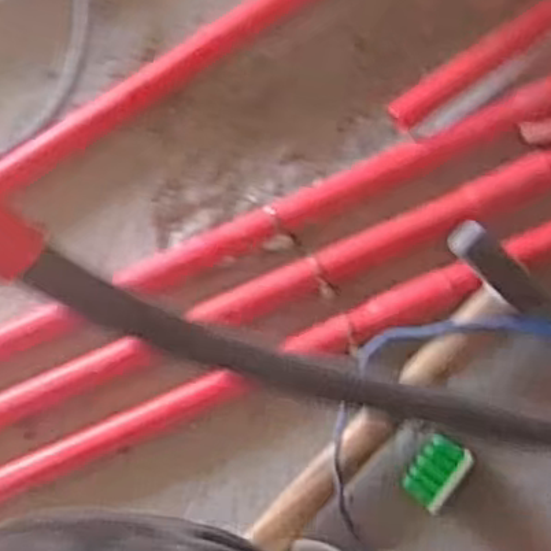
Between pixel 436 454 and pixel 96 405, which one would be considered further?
pixel 96 405

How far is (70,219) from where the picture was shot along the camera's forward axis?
62.0 cm

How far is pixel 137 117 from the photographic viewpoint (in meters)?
0.606

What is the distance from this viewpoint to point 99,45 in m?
0.608

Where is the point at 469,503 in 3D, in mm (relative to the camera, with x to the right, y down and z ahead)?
(124, 146, 579)

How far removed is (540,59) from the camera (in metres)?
0.585

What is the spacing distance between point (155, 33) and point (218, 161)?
0.313ft

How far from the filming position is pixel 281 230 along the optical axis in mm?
598

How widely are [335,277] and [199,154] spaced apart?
0.409ft

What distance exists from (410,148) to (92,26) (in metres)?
0.225

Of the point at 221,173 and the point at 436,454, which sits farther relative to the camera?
the point at 221,173

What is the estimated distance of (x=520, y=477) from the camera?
0.579 metres

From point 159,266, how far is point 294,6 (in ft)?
0.629

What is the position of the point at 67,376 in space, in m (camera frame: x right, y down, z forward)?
(-0.137, 0.067, 0.610)

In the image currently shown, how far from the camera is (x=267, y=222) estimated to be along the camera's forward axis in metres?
0.594

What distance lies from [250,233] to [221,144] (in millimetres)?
66

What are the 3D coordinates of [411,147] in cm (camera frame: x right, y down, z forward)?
(9.0, -8.5, 59.6)

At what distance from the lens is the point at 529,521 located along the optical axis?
0.585m

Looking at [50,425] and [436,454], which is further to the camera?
[50,425]

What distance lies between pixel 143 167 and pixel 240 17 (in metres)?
0.118

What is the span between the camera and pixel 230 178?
615mm
